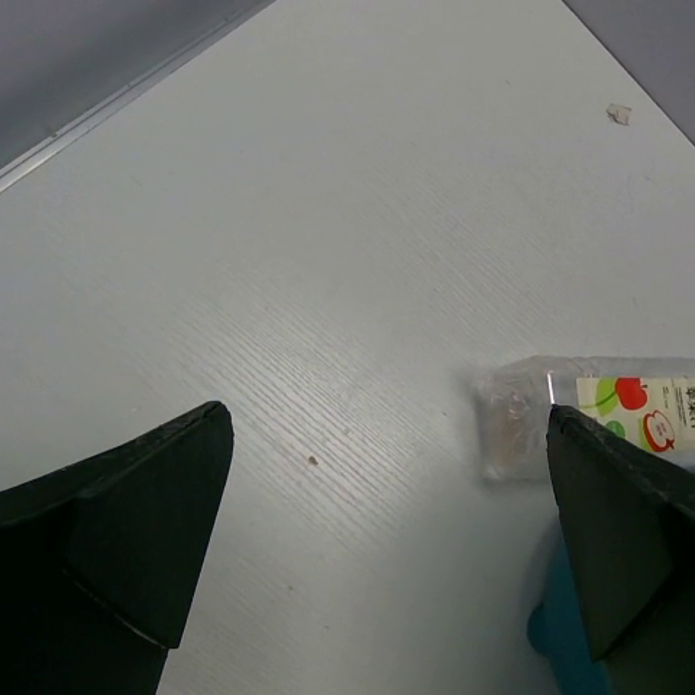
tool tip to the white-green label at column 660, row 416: 29.1cm
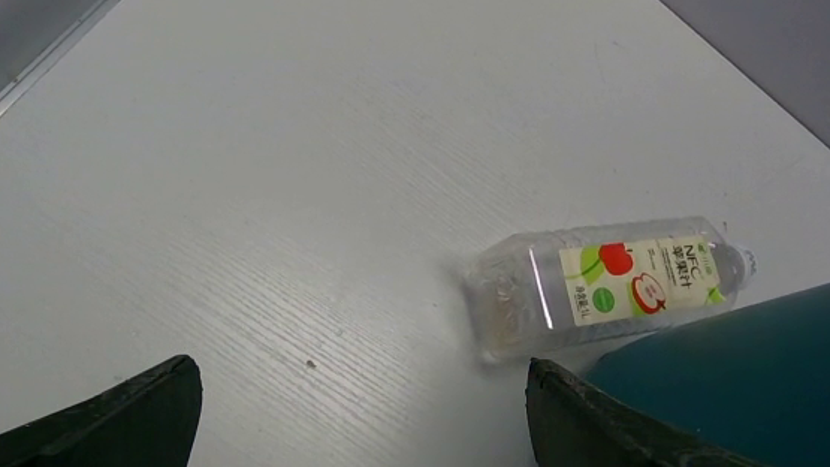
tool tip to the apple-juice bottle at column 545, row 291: 24.8cm
